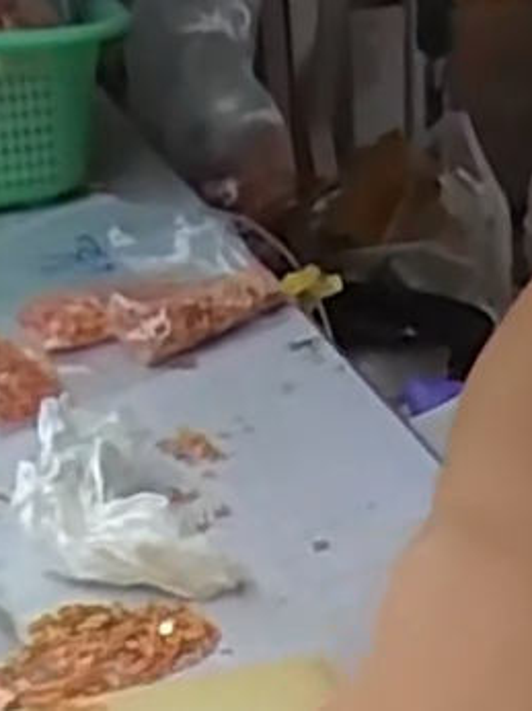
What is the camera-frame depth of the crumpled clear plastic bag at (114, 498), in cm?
39.7
